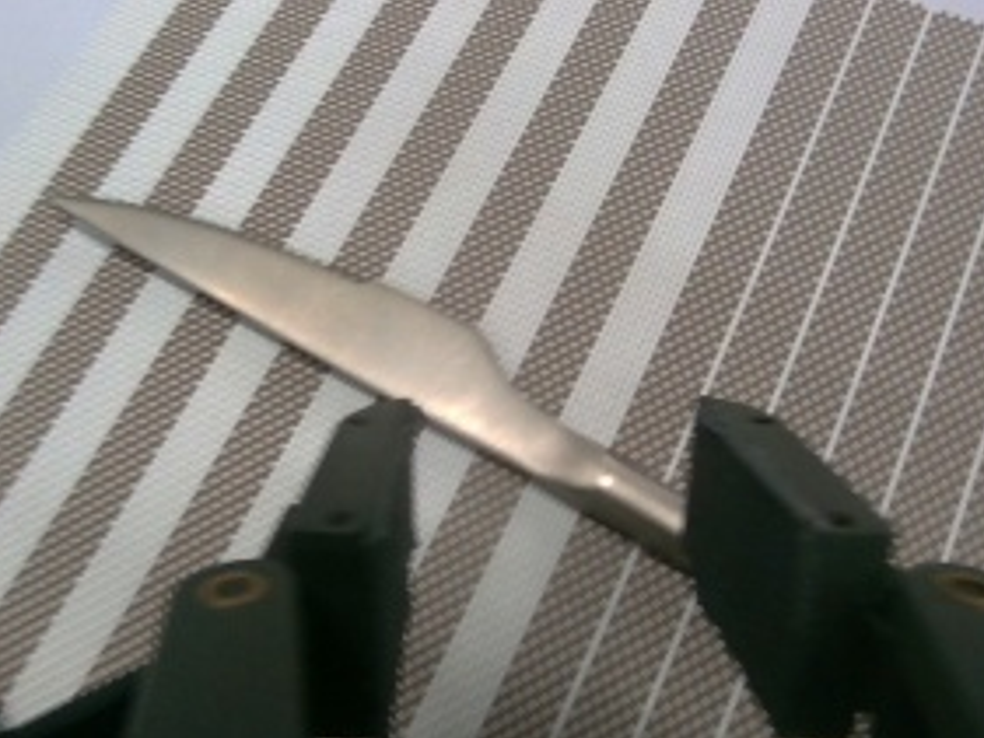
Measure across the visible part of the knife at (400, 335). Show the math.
True size ≈ 2.0 cm
Opposite edges: (370, 388), (419, 304)
Size in pixels = √((419 − 370)² + (388 − 304)²) = 97 px
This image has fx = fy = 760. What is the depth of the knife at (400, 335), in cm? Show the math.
Distance from the camera = focal length × true size / size in pixels = 760 × 2.0 / 97 = 15.7 cm
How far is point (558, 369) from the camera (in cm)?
15.1
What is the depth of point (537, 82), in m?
0.170
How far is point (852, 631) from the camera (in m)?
0.073
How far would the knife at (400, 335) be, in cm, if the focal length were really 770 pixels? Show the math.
Distance from the camera = focal length × true size / size in pixels = 770 × 2.0 / 97 = 15.9 cm
